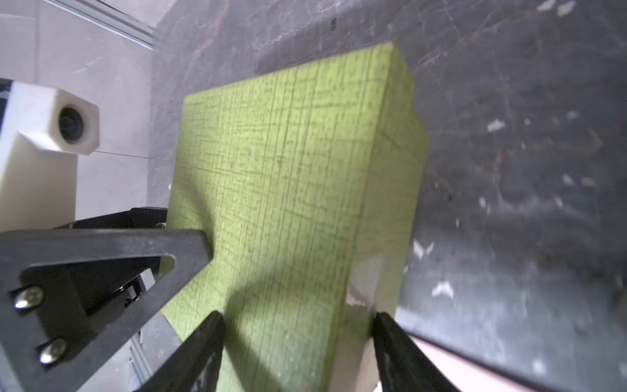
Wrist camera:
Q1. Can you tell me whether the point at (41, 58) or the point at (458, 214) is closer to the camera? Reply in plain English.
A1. Comparing how far the point at (41, 58) and the point at (458, 214) are from the camera, the nearer is the point at (458, 214).

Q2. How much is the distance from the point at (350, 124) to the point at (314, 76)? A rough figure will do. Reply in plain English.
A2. The distance separating the point at (350, 124) and the point at (314, 76) is roughly 0.02 metres.

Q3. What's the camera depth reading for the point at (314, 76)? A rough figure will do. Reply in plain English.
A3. Along the camera's viewing axis, the point at (314, 76) is 0.07 metres out.

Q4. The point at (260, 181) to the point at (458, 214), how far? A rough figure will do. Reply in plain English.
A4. A straight line from the point at (260, 181) to the point at (458, 214) would be 0.12 metres long.

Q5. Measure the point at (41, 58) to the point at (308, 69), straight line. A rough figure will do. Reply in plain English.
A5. Straight-line distance, the point at (41, 58) to the point at (308, 69): 0.67 metres.

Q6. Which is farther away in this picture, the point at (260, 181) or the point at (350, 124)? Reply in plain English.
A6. Comparing the point at (260, 181) with the point at (350, 124), the object at greater depth is the point at (260, 181).

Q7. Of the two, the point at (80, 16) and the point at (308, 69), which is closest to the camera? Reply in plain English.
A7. Between the point at (80, 16) and the point at (308, 69), the one more in the foreground is the point at (308, 69).

